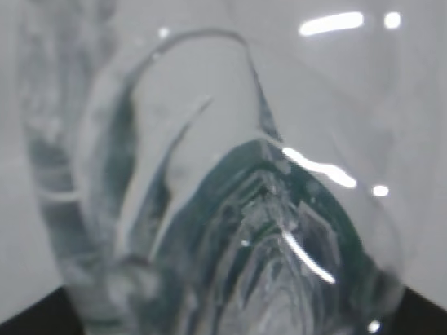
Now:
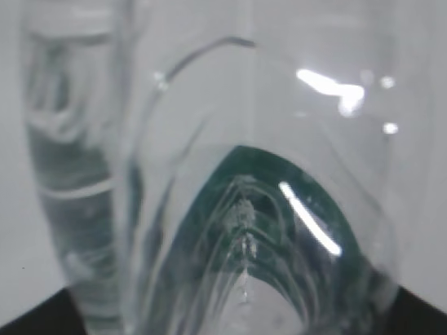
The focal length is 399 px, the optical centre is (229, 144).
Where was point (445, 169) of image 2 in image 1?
out of view
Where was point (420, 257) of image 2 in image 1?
out of view
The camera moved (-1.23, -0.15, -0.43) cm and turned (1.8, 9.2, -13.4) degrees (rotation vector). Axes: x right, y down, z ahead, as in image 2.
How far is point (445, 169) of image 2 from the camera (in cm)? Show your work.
Match in image 1: out of view, so can't triangulate
Depth by eye ~ 35.3 cm
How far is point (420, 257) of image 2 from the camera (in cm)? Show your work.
Match in image 1: out of view, so can't triangulate
Depth by eye ~ 35.3 cm
